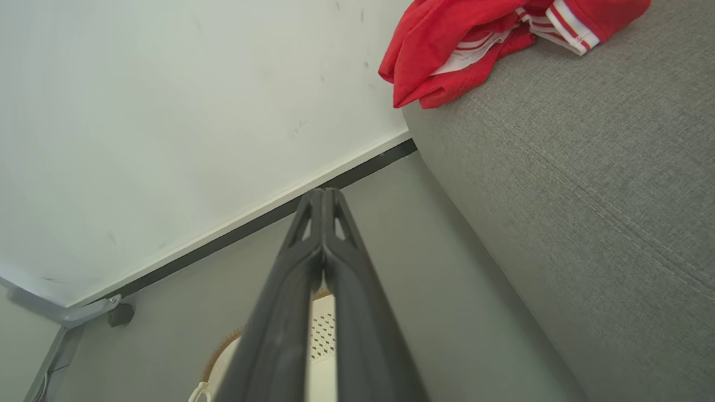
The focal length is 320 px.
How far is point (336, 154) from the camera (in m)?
0.75
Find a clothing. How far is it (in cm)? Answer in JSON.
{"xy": [493, 2], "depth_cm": 25.8}
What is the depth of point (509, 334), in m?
0.45
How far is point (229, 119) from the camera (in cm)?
66.9
